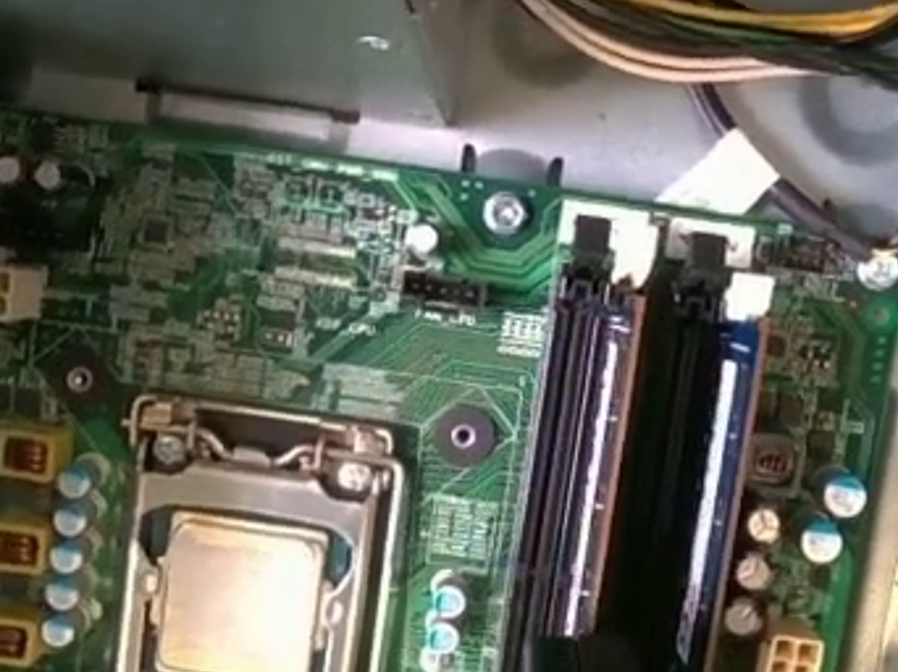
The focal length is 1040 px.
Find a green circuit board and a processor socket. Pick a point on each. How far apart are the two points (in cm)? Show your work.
Green circuit board: pixel (221, 266), depth ≈ 19.8 cm
Processor socket: pixel (269, 515), depth ≈ 19.7 cm
Gap in the image plane ≈ 4.8 cm
Depth gap = 19.8 - 19.7 = 0.1 cm
Distance = √(gap in the image plane² + depth gap²) = √(4.8² + 0.1²) = 4.8 cm
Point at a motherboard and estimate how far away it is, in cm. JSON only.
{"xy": [111, 465], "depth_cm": 19.9}
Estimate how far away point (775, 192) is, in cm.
19.6
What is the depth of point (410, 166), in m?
0.196
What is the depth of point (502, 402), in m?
0.200
